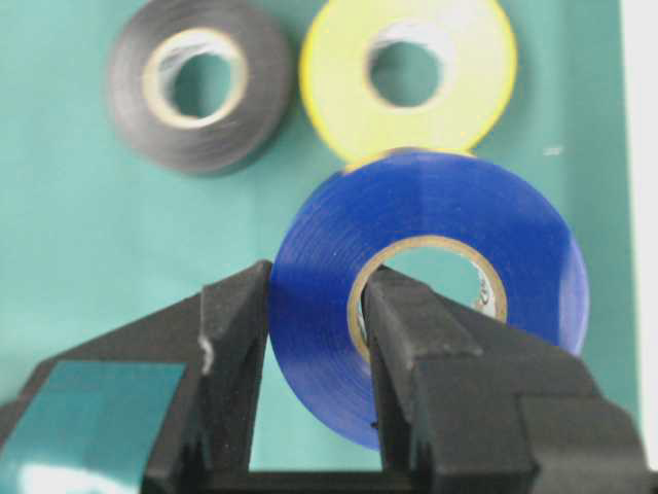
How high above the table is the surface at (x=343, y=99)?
18 mm.
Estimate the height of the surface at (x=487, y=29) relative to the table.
17 mm.
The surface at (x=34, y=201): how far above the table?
0 mm.
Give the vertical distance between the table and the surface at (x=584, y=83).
0 mm.
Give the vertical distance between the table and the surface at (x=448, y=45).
16 mm.
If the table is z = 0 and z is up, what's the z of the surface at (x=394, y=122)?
17 mm.
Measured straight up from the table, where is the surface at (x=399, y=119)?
17 mm.
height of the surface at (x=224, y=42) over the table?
17 mm.
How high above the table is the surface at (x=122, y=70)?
18 mm.
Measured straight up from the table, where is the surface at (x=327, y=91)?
18 mm.
